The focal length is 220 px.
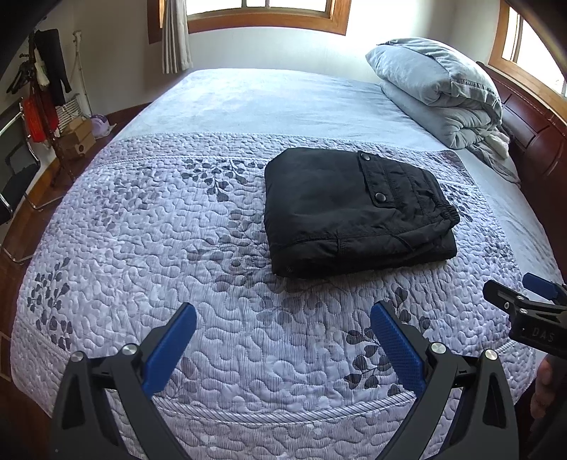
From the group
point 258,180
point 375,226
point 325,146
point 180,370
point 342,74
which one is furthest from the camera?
point 342,74

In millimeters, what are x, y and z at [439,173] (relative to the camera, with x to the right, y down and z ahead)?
(522, -220, 560)

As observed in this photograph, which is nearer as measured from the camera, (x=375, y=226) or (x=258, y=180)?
(x=375, y=226)

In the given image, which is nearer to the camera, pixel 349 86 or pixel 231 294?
pixel 231 294

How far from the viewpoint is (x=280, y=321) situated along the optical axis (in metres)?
0.268

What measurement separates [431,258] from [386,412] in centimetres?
26.0

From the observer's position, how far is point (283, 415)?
7.82 inches

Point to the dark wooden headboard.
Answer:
(532, 134)

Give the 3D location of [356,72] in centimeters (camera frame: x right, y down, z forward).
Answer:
(65.2, -148.2, 141.0)

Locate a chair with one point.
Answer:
[14, 184]

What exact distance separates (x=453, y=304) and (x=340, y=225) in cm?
27.6

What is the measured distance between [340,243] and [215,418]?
266 millimetres

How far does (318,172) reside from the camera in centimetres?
34.9

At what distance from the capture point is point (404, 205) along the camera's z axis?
314 millimetres

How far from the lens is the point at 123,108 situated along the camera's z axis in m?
1.637

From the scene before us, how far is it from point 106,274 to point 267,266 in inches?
10.64

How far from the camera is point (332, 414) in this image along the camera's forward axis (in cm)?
20.1

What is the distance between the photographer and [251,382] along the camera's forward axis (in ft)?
0.714

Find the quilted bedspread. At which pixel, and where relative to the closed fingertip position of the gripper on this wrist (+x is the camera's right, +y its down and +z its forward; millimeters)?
(177, 265), offset (-156, 4, 167)

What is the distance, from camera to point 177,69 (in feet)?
4.211
